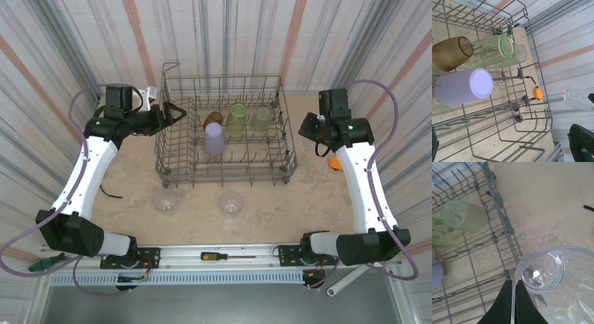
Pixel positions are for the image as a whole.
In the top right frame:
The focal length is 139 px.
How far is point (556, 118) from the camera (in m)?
0.819
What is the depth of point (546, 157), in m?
0.676
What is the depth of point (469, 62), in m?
0.392
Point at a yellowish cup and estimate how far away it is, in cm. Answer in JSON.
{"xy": [519, 55], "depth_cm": 41.7}
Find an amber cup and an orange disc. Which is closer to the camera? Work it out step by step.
Amber cup: pixel (450, 54), depth ~ 30.2 cm
Orange disc: pixel (537, 93), depth ~ 71.8 cm
Comparison: 30.2 < 71.8
Closer to the camera: amber cup
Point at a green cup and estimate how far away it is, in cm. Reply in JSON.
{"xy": [491, 52], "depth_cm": 33.9}
